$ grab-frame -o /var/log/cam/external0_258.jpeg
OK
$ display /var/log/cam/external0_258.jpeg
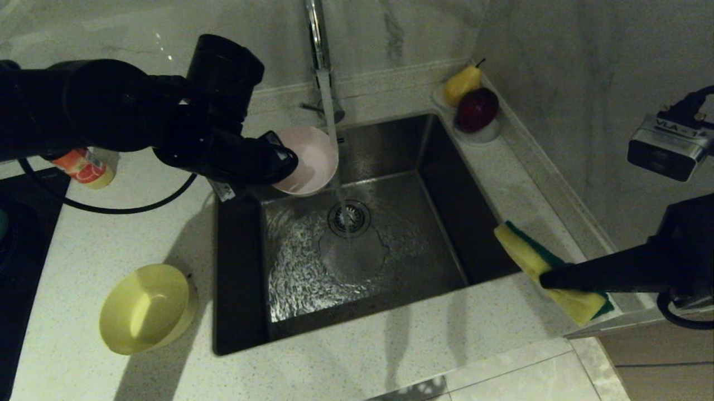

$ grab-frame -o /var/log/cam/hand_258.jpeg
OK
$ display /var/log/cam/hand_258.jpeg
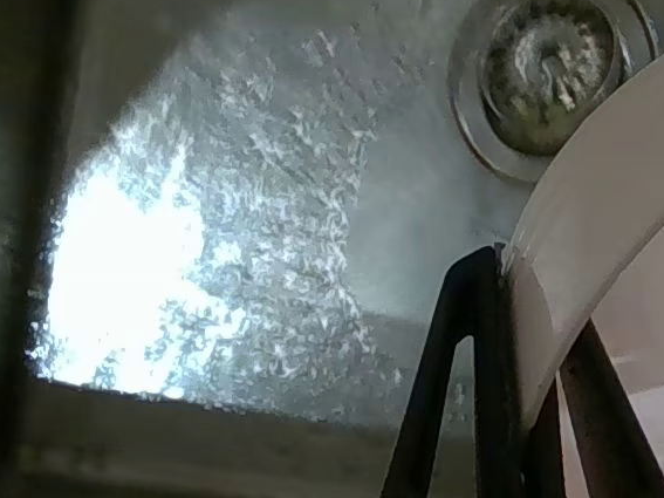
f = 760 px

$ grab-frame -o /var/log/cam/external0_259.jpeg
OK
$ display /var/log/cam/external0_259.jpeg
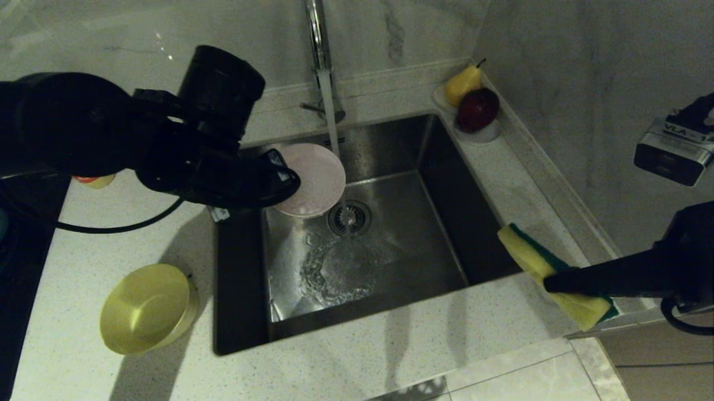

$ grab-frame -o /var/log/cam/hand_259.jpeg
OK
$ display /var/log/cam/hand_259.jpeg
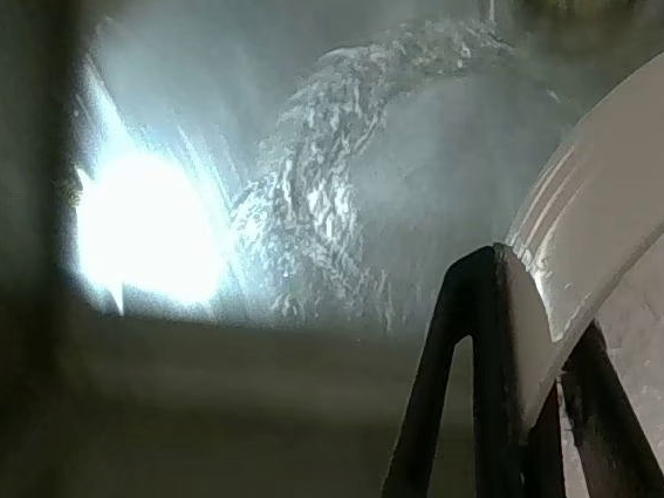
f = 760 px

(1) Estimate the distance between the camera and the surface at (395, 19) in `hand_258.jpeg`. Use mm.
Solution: about 403 mm
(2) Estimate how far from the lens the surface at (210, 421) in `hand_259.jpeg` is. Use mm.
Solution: about 416 mm
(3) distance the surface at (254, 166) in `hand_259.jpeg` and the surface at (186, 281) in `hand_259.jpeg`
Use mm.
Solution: about 73 mm
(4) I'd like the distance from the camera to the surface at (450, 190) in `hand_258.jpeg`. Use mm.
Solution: about 425 mm
